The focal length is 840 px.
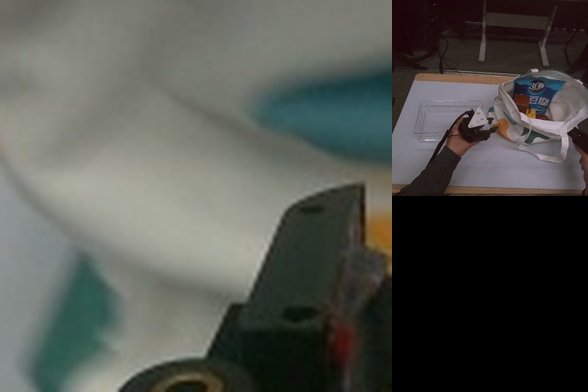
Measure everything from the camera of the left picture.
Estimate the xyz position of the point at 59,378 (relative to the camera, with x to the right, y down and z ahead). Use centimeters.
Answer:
(-4.0, 5.7, 27.6)

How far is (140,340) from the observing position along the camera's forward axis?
0.259 meters

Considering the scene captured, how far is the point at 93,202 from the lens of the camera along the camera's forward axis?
0.737 ft

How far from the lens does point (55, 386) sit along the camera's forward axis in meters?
0.275

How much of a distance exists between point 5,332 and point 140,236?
11.7 cm

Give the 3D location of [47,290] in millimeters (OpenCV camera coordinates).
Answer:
(-52, 35, 330)

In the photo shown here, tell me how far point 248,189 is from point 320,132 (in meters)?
0.027

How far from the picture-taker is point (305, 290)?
0.081 m

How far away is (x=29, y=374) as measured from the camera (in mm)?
304

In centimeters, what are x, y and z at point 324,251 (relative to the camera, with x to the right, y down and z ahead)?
(1.4, 0.6, 8.8)

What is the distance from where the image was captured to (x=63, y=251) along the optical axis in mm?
342

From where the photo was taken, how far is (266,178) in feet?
0.703

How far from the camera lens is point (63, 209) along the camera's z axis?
0.226 m

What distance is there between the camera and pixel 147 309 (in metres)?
0.254
